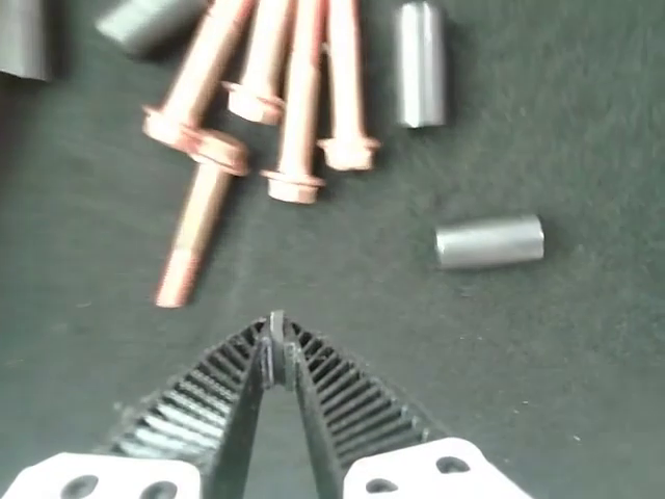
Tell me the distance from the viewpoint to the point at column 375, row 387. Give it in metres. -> 0.097
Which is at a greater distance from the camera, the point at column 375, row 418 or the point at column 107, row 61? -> point at column 107, row 61
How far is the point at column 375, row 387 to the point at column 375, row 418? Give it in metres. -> 0.008
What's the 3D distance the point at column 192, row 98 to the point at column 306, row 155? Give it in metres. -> 0.044
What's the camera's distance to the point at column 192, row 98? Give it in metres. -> 0.164
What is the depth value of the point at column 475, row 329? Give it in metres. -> 0.176
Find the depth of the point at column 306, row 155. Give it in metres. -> 0.166
